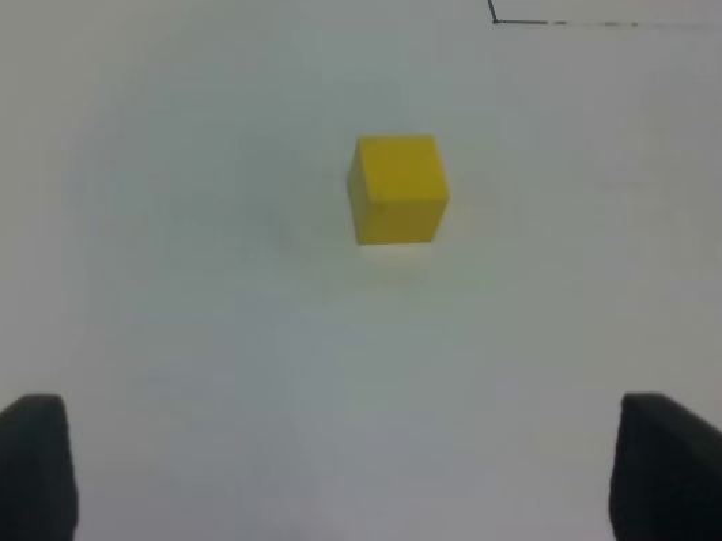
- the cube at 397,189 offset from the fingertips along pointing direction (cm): 24.3
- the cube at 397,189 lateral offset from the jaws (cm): right by 2.9
